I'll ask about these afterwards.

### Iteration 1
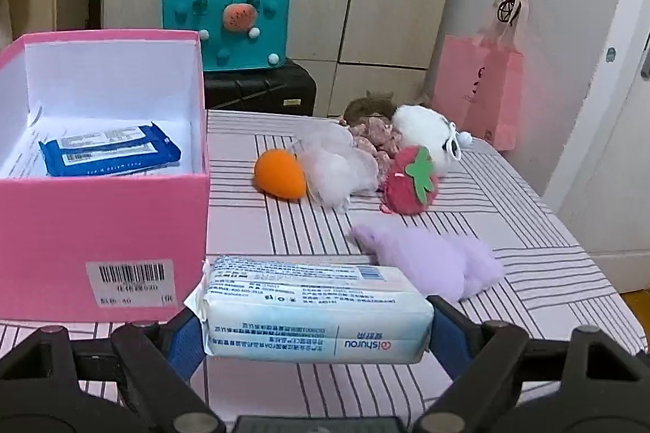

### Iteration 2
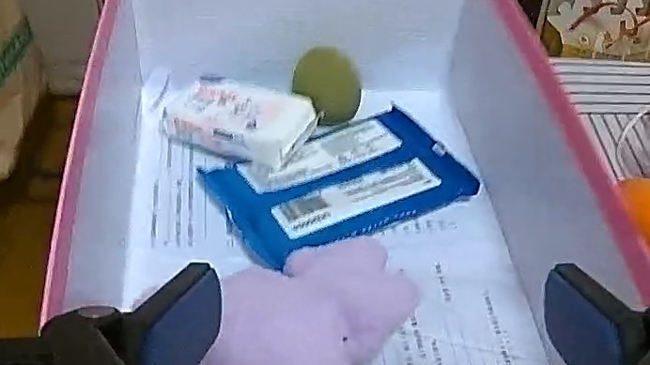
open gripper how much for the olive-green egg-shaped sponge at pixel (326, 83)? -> My estimate is 0.048 m.
